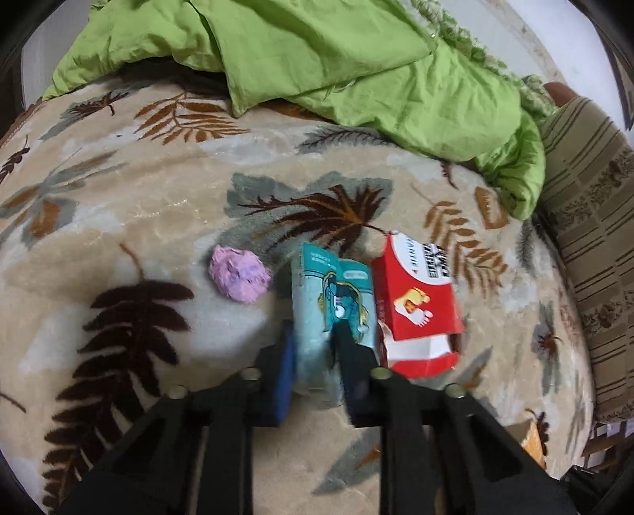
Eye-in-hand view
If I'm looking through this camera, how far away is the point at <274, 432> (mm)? 99 mm
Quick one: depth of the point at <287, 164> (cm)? 20.7 cm
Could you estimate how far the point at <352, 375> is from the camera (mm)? 78 mm
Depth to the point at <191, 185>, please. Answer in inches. 6.2 in
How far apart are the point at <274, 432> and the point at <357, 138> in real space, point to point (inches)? 12.6 in
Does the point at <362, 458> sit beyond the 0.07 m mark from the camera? yep
